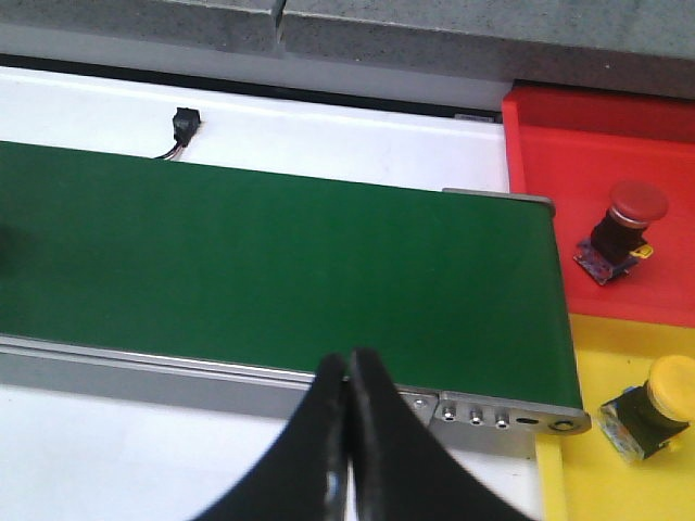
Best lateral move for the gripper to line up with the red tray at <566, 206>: right.
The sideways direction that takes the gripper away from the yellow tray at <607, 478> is left.
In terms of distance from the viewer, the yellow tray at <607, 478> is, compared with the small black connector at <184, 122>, closer.
